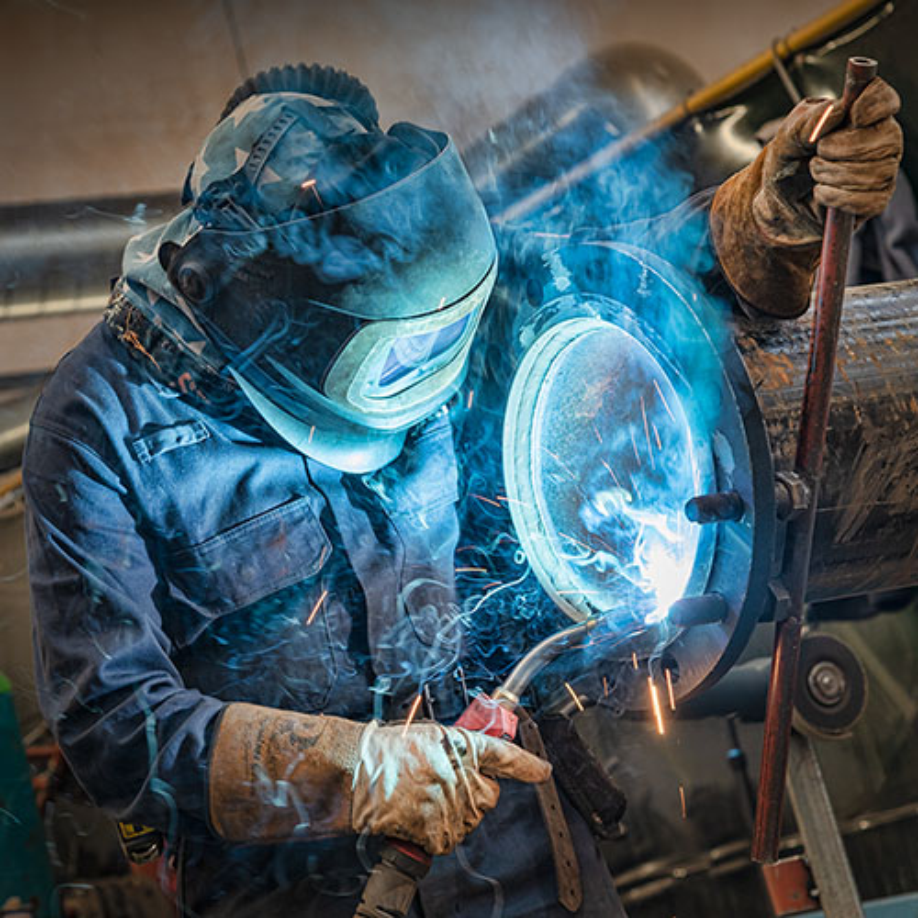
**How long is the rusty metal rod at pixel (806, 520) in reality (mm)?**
about 632mm

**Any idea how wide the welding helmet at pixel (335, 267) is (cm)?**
about 27cm

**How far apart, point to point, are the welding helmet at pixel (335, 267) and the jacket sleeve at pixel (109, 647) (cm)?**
about 37cm

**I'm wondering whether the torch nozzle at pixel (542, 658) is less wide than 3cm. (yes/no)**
yes

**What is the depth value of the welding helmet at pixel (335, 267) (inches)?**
about 49in

